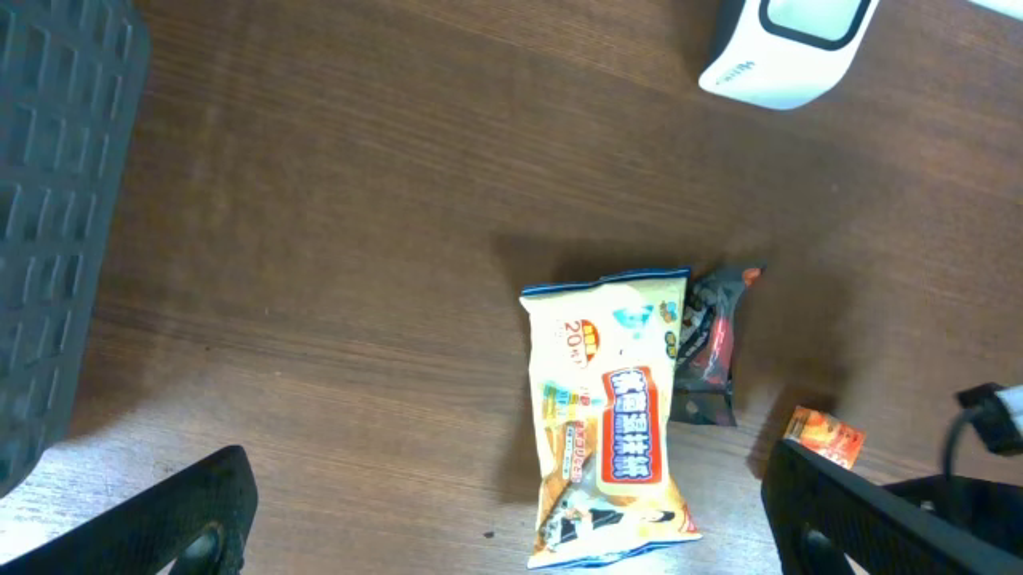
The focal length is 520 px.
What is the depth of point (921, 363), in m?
0.454
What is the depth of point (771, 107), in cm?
41.7
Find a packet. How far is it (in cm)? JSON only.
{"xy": [700, 406], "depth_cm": 41.4}
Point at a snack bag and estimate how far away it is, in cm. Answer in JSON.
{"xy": [613, 516], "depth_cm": 35.9}
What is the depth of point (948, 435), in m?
0.463
